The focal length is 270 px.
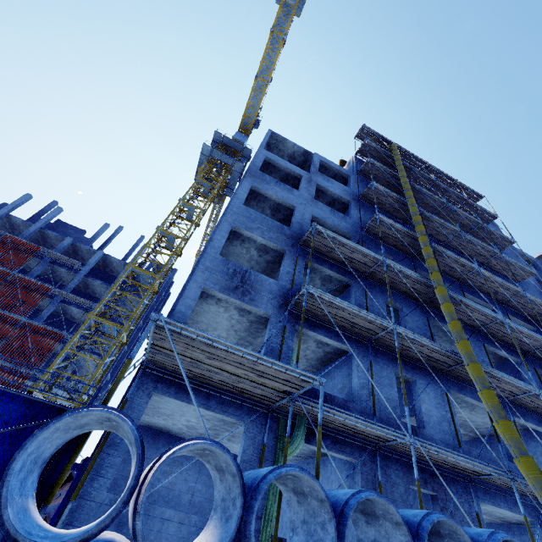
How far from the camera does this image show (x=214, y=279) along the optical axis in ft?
35.2

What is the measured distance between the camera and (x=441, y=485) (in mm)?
9500

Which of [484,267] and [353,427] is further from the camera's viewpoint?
[484,267]

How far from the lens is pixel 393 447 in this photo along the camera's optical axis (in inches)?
355

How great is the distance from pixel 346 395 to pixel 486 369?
6.08m

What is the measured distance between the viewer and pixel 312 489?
370 cm

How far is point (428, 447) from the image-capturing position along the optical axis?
27.5ft

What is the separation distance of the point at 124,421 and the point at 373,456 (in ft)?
29.8

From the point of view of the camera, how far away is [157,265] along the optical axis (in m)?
48.2

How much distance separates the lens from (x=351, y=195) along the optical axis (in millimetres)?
20359

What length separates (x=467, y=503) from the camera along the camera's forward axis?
374 inches

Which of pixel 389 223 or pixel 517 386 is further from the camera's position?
pixel 389 223

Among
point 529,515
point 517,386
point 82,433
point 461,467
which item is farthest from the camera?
point 517,386

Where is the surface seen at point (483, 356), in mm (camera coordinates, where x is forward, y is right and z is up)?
(15125, 11887, -4750)

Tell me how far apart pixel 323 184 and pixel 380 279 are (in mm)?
8620

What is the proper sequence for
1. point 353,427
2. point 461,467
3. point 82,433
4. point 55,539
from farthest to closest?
1. point 461,467
2. point 353,427
3. point 82,433
4. point 55,539

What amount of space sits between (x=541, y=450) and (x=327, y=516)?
18.4 m

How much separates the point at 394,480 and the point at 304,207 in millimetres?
13470

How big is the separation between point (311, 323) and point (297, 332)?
1.14 m

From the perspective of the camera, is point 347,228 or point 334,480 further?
point 347,228

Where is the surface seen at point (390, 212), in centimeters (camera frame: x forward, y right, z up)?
(2047, 905, 445)

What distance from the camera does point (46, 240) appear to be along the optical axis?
3600cm

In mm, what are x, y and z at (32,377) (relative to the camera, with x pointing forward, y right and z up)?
(4180, -3677, -1639)
